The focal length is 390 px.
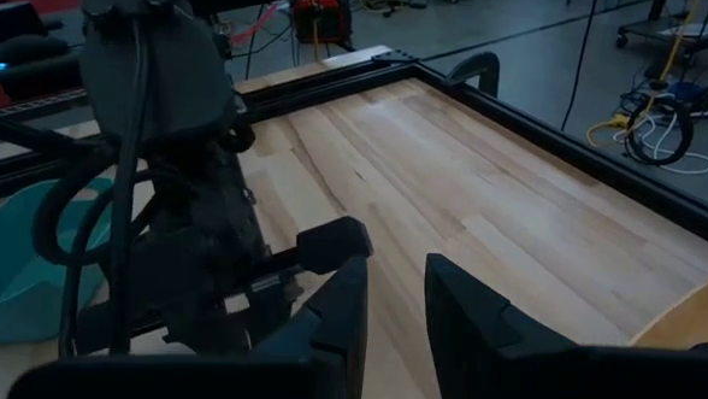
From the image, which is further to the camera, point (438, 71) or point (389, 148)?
point (438, 71)

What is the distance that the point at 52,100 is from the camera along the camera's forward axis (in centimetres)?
72.7

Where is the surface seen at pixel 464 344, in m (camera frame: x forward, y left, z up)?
(0.073, -0.021, -0.027)

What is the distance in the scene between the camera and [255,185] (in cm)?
44.8

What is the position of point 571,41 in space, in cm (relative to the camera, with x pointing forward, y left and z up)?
(304.1, -168.6, 122.5)

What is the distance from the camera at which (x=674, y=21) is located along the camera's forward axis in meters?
2.775

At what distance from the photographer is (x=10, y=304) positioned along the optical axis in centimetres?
26.5

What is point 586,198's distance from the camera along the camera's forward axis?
14.91 inches

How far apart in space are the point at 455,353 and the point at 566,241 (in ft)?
1.009

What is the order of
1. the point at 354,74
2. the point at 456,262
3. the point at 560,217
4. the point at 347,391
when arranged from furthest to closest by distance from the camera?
1. the point at 354,74
2. the point at 560,217
3. the point at 456,262
4. the point at 347,391

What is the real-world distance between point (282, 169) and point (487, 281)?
0.269 m

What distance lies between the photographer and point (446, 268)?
94 millimetres

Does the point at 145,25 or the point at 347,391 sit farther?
the point at 145,25

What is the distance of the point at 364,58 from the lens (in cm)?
70.1

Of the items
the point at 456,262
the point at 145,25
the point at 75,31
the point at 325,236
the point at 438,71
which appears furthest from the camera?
the point at 75,31

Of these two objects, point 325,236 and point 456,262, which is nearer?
point 325,236

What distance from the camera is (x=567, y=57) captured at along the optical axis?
2818 millimetres

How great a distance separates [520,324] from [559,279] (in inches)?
11.00

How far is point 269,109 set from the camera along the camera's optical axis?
1.895ft

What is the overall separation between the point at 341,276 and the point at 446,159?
1.262ft

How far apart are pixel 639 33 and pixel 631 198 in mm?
3131

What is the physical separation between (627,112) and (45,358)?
2554 mm

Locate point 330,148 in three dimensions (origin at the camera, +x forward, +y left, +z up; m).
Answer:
(0.496, 0.030, 0.064)
